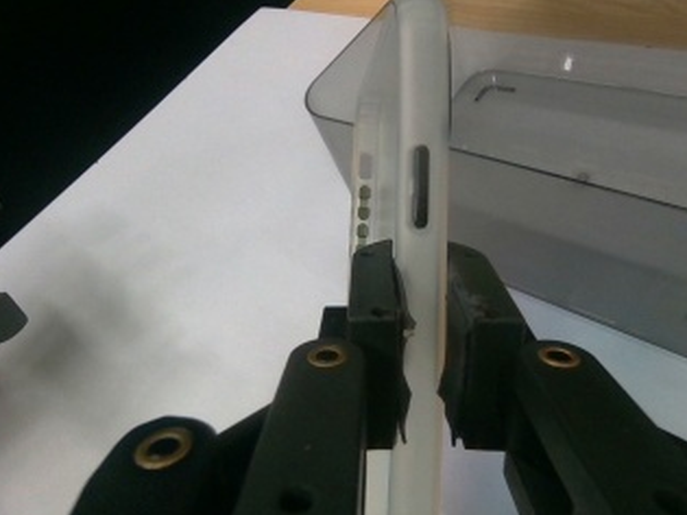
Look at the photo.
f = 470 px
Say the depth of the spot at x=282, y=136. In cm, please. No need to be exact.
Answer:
About 39 cm.
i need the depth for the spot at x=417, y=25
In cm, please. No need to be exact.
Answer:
About 8 cm.
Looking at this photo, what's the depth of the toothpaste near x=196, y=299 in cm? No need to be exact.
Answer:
Not in this picture.
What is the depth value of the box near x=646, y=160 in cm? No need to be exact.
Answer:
About 26 cm.
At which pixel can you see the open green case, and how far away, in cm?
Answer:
Not visible.
